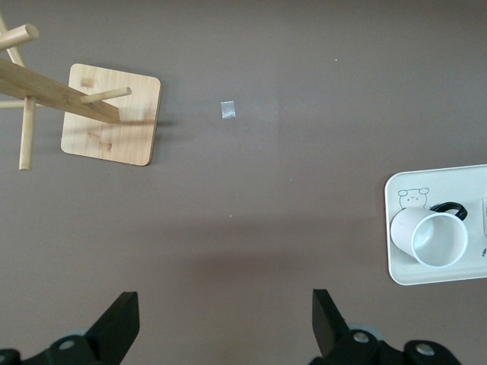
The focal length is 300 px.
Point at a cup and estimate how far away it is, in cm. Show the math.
Location: (431, 236)
Endpoints: (428, 210), (430, 267)
Size in the image = sqrt((430 - 428)^2 + (267 - 210)^2) = 57 px
Physical size ≈ 9.5 cm
Depth = focal length * physical size / size in the image = 300 * 9.5 / 57 = 50.0 cm
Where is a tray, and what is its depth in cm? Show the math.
Location: (427, 188)
Endpoints: (434, 170), (441, 281)
Size in the image = sqrt((441 - 434)^2 + (281 - 170)^2) = 111 px
Physical size ≈ 22.0 cm
Depth = focal length * physical size / size in the image = 300 * 22.0 / 111 = 59.5 cm
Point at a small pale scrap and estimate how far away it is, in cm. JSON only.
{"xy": [227, 106], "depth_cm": 53.3}
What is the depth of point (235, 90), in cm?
53.1
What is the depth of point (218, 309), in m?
0.566
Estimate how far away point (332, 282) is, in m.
0.567
